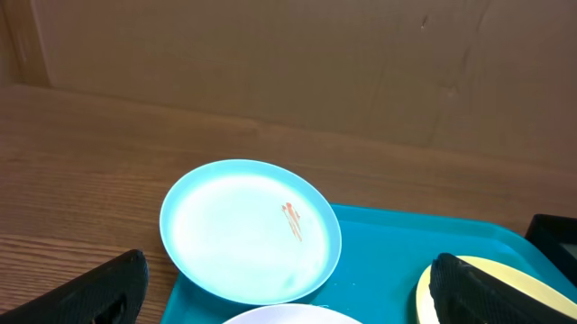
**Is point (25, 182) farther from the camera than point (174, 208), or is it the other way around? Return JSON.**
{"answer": "point (25, 182)"}

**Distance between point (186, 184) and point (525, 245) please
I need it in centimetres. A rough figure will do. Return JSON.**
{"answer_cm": 42}

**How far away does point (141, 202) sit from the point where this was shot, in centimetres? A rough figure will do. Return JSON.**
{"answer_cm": 35}

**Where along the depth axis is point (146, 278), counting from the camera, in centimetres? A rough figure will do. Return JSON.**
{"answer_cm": 10}

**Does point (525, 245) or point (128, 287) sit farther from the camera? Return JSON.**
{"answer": "point (525, 245)"}

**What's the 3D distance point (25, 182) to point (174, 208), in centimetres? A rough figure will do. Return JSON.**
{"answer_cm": 20}

